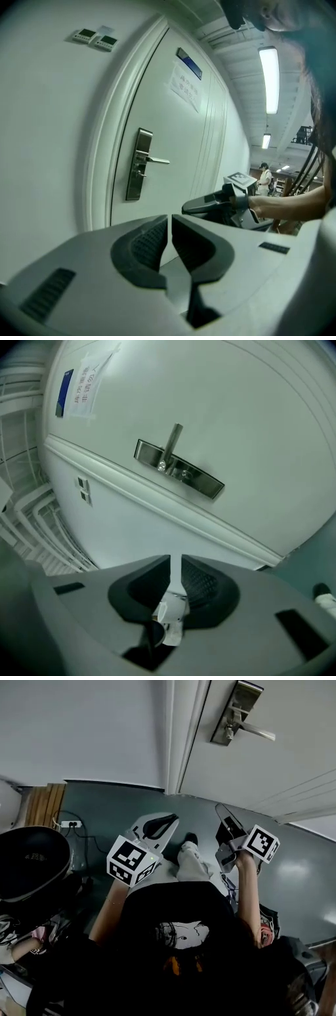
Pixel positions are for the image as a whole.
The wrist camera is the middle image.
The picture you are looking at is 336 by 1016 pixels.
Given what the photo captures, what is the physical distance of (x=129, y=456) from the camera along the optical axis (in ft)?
1.106

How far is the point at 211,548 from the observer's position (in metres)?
0.502

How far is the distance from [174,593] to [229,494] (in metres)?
2.218

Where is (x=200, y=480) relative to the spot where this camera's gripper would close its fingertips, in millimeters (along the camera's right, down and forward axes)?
(105, -142, 199)

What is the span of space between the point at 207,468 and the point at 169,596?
2.239 m

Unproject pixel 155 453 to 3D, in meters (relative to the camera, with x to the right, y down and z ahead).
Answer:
(-0.043, -0.175, 0.297)

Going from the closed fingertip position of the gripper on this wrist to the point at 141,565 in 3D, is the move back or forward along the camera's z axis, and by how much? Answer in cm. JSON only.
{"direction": "back", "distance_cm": 2.7}

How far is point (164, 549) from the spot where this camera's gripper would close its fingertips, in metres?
0.571

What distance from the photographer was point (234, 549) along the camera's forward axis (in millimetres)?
437

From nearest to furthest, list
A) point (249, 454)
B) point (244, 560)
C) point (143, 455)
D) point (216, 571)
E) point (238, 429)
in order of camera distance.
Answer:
1. point (216, 571)
2. point (238, 429)
3. point (249, 454)
4. point (143, 455)
5. point (244, 560)

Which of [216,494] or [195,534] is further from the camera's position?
[195,534]

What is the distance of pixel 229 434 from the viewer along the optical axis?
0.681 feet

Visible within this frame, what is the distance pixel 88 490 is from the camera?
52.3 cm

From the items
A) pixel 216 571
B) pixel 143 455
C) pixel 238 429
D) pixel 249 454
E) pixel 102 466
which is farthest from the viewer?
pixel 102 466

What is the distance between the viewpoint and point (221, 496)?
1.070 ft

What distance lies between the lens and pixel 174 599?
152.8 centimetres

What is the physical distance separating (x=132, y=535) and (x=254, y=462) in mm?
739

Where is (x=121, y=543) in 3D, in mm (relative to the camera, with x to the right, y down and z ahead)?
(-411, 311, 803)

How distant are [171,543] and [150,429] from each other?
22.26 inches

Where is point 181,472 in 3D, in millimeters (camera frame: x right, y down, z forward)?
(43, -114, 309)

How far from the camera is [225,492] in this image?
1.021 ft

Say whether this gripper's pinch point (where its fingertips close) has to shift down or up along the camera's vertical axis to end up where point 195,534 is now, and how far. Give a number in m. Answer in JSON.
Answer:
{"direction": "down", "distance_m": 0.080}

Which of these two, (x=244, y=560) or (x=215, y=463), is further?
(x=244, y=560)

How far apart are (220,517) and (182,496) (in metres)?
0.182

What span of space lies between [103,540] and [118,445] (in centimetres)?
92.5

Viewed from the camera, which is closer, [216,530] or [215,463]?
[215,463]

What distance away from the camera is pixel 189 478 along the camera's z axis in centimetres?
31.2
